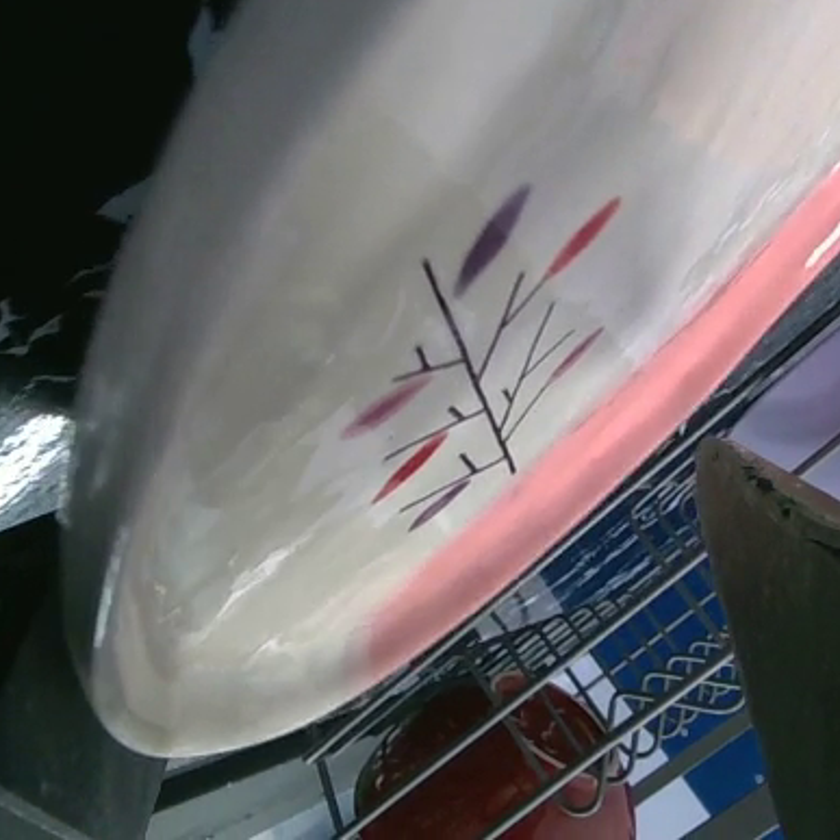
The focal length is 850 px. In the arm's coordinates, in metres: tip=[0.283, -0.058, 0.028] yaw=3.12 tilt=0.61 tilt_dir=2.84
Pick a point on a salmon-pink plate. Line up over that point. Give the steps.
Salmon-pink plate: at (376, 428)
Where the gripper would land: (459, 436)
Offset right in the image ≈ -0.017 m
Offset up in the image ≈ 0.032 m
Image right, in the arm's axes = (cos(yaw), sin(yaw)) = (cos(3.12), sin(3.12)) = (-1.000, 0.022)
Image up, in the arm's axes = (-sin(yaw), cos(yaw)) = (-0.022, -1.000)
Move = offset right · image right + offset up · image up = -0.017 · (-1.000, 0.022) + 0.032 · (-0.022, -1.000) = (0.016, -0.032) m
Target = tip + move = (0.283, -0.058) + (0.016, -0.032) = (0.299, -0.090) m
Distance to move = √(0.016² + (-0.032)²) = 0.036 m
Lined up to begin with (within 0.02 m)? 0.036 ≥ 0.02, so no
